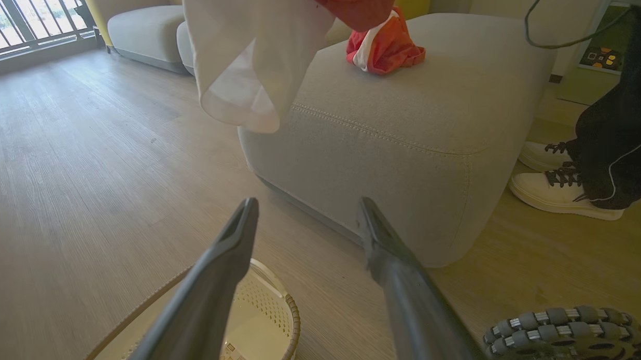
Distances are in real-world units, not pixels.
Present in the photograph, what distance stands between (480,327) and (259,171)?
1.937 ft

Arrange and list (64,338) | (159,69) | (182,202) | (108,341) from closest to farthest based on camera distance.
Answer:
(108,341), (64,338), (182,202), (159,69)

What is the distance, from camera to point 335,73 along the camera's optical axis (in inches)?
20.09

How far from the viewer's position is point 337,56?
22.37 inches

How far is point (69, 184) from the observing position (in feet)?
2.738

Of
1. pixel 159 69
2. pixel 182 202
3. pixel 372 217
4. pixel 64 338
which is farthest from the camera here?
pixel 159 69

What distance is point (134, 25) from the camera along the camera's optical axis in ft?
5.218

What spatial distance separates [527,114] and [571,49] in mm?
1216

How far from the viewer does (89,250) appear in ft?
2.083

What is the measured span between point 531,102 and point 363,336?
0.577 m

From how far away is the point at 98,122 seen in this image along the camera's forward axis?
3.844 ft

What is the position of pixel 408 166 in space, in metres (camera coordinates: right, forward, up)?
(0.128, 0.373, 0.020)

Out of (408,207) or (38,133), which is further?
(38,133)

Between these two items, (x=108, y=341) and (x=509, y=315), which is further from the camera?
(x=509, y=315)

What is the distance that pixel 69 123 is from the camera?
1.180 meters

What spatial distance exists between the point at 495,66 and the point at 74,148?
4.856 ft

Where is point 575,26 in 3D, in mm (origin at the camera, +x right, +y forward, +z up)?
(1262, 1183, 762)

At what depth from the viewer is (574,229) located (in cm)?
65.7

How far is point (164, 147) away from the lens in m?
0.995

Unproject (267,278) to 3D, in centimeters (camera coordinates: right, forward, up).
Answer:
(-8.7, 41.2, -16.0)

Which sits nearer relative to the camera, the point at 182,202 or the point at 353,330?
the point at 353,330

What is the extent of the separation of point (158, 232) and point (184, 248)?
108mm

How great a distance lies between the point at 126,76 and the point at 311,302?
200.1 centimetres
